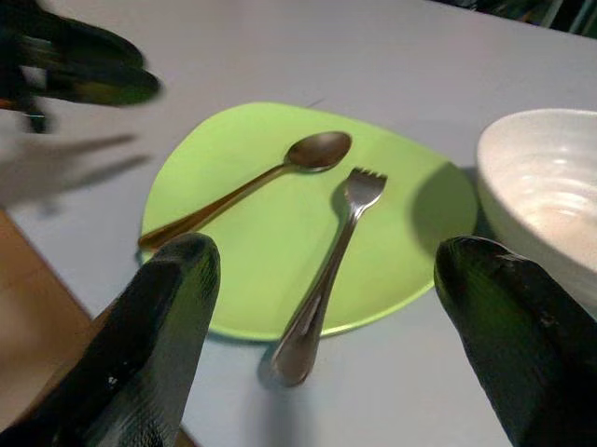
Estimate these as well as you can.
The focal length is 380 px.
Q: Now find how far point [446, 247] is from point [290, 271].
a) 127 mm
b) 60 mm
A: a)
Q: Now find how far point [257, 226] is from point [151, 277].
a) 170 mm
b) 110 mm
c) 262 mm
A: a)
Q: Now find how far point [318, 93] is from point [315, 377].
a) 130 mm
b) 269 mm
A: b)
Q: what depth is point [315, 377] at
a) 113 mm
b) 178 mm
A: b)
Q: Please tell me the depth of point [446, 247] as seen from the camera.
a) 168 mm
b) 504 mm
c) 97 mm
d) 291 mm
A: c)
